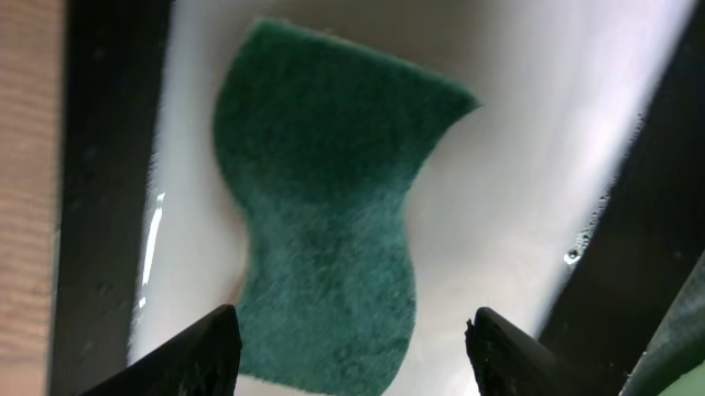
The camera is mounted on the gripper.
1. What is the fingertip distance to the green sponge at (334, 116)?
approx. 6cm
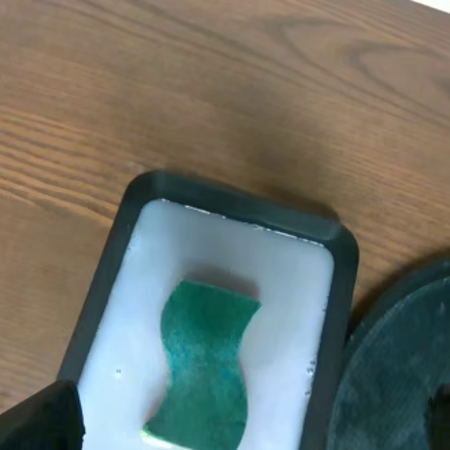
2. What is the fingertip distance to the green sponge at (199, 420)?
approx. 23cm
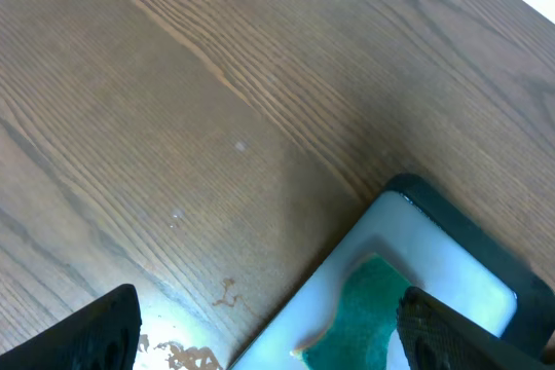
3. What is the fingertip distance to the green sponge?
approx. 22cm
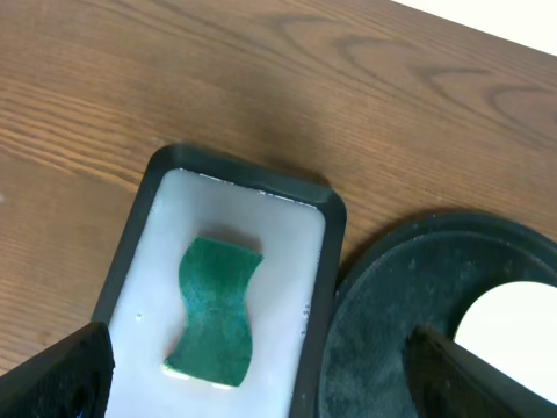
4. What is the fingertip distance to the green sponge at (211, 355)?
approx. 23cm
